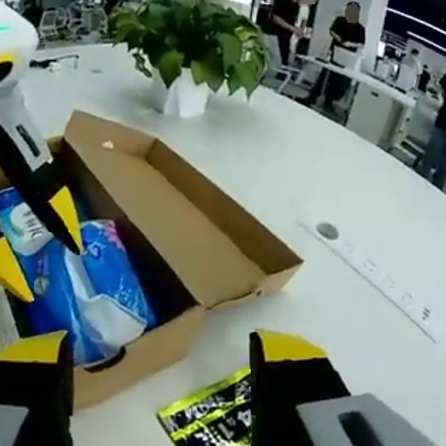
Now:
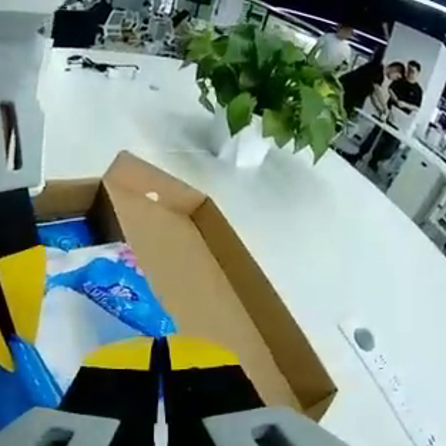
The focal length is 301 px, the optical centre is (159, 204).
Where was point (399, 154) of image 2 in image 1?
[352, 91]
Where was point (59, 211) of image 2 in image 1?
hidden
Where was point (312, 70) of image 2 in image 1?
[230, 20]
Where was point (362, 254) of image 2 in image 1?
[313, 167]
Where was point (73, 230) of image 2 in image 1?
hidden
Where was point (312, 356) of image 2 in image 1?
[272, 238]
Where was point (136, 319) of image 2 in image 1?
moved
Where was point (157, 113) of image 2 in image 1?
[103, 90]
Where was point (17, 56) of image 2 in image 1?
moved
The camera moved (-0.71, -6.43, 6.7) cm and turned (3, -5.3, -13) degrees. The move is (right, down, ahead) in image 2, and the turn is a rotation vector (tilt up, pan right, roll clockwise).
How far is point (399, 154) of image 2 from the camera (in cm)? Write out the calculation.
Match in image 1: (352, 91)
Lens distortion: too large to triangulate
Depth ≈ 316.6 cm
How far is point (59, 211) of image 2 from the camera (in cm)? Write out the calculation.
Match in image 1: hidden, so can't triangulate
Depth ≈ 32.3 cm
